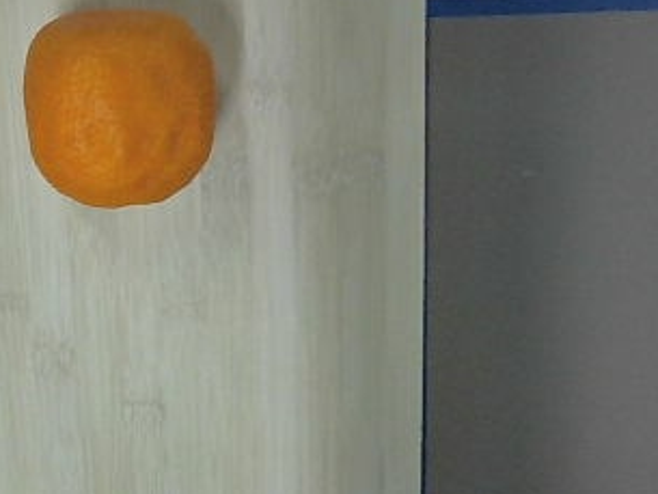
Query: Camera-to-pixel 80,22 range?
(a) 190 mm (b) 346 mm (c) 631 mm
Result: (b)
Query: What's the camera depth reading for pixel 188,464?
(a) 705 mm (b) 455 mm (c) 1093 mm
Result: (b)
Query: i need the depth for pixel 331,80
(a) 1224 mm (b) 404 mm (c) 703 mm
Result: (b)
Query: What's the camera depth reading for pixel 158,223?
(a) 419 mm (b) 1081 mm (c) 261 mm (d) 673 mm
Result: (a)
